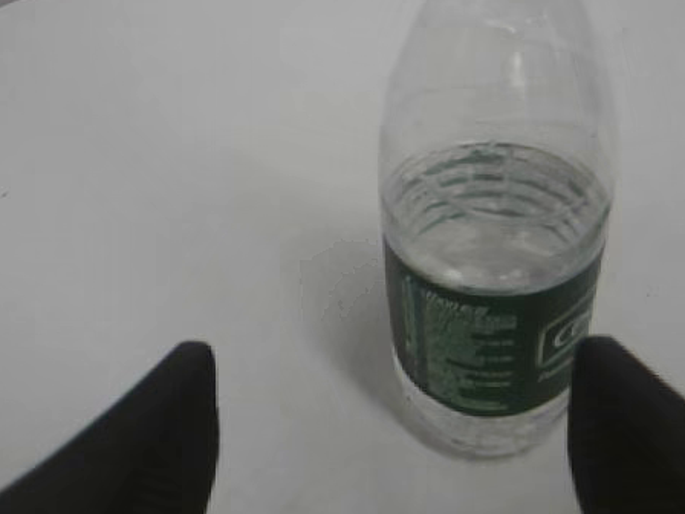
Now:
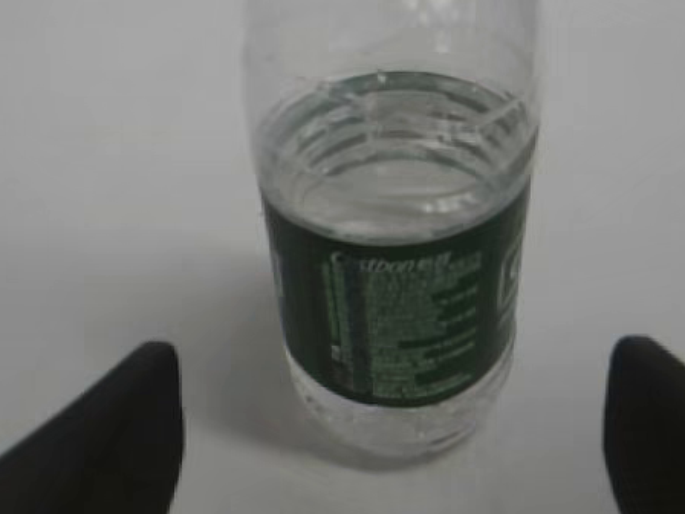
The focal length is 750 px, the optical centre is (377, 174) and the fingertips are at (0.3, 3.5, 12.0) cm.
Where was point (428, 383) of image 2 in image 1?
[469, 398]
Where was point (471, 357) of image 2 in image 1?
[507, 393]
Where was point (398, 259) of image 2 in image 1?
[447, 298]
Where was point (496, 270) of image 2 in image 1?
[533, 335]
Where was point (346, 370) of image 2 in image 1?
[413, 362]
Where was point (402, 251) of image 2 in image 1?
[451, 294]
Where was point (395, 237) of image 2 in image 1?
[450, 283]
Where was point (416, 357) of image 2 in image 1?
[459, 374]
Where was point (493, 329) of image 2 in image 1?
[532, 379]
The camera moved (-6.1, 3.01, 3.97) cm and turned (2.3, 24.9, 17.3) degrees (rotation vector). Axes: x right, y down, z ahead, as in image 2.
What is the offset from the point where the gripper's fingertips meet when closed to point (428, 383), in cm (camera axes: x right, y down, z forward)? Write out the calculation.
Same point in image 1: (469, 398)
Lens distortion: small
Corrected for the turn = (469, 398) rotated by (-2.3, -24.9, -17.3) degrees = (211, 448)
Parallax in x = 211 − 428 = -217 px
Pixels from centre = 211 − 377 = -166 px
Depth = (focal length × move right − pixels from centre × move ahead) / parallax = (750 × (-6.1) − (-166) × 3.97) / (-217) = (-4575 − (-659.02)) / (-217) = -3915.98 / (-217) = 18.0 cm
Right of the camera = (x − centre x) × depth / focal length = (428 − 377) × 18.0 / 750 = 1.2 cm
Down from the camera = (y − centre y) × depth / focal length = (383 − 174) × 18.0 / 750 = 5.0 cm
Offset = (right, down, depth) − fingertips = (1.2, 5.0, 18.0) − (0.3, 3.5, 12.0) = (0.9, 1.5, 6.0) cm
If I closed now, would that point be between the fingertips? no
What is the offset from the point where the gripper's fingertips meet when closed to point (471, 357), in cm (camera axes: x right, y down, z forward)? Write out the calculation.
Same point in image 1: (507, 393)
Lens distortion: small
Corrected for the turn = (507, 393) rotated by (-2.3, -24.9, -17.3) degrees = (246, 427)
Parallax in x = 246 − 471 = -225 px
Pixels from centre = 246 − 377 = -131 px
Depth = (focal length × move right − pixels from centre × move ahead) / parallax = (750 × (-6.1) − (-131) × 3.97) / (-225) = (-4575 − (-520.07)) / (-225) = -4054.93 / (-225) = 18.0 cm
Right of the camera = (x − centre x) × depth / focal length = (471 − 377) × 18.0 / 750 = 2.3 cm
Down from the camera = (y − centre y) × depth / focal length = (357 − 174) × 18.0 / 750 = 4.4 cm
Offset = (right, down, depth) − fingertips = (2.3, 4.4, 18.0) − (0.3, 3.5, 12.0) = (2.0, 0.9, 6.0) cm
If I closed now, would that point be between the fingertips? no
